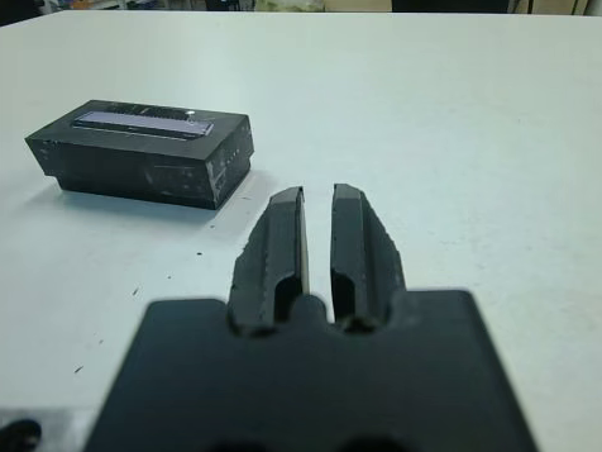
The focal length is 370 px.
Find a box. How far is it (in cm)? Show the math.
Pixel: (130, 151)
Endpoints: (27, 140), (249, 164)
Apparent span = sqrt((249 - 27)^2 + (164 - 140)^2) = 223 px
Physical span: about 12.8 cm
Depth = focal length * physical span / apparent span = 370 * 12.8 / 223 = 21.2 cm
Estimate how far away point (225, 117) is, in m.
0.234
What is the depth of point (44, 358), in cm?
14.0
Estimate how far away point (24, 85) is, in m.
0.417
